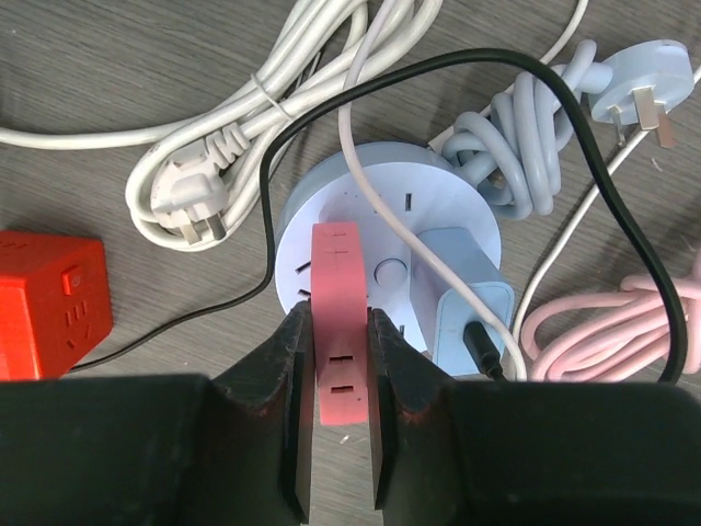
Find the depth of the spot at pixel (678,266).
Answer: 22.6 cm
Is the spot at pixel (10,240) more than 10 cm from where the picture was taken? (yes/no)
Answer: yes
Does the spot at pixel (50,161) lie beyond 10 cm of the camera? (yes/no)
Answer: yes
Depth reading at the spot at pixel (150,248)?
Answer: 23.6 cm
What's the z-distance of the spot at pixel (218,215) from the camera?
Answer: 20.2 cm
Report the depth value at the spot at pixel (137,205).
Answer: 20.0 cm
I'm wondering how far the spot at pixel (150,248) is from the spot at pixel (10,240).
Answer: 6.7 cm
